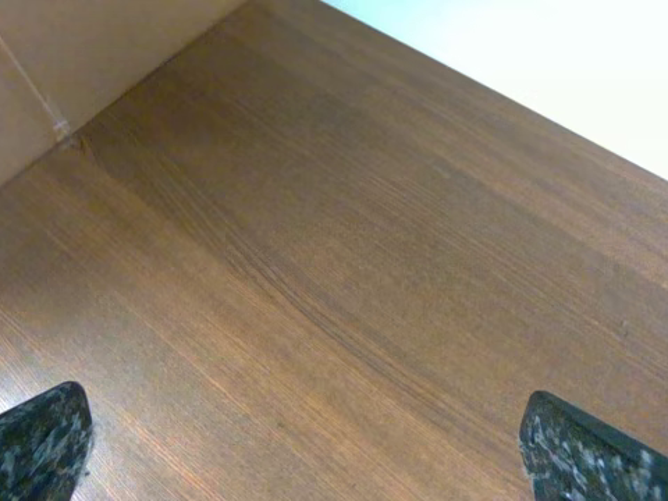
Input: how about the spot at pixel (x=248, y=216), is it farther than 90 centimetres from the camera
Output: no
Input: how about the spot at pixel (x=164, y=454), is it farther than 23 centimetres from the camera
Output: yes
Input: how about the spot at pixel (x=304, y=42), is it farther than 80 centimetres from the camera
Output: no
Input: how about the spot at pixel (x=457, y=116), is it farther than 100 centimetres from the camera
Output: no
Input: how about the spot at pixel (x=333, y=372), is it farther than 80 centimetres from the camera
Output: no
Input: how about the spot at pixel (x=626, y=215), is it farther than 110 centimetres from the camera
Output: no
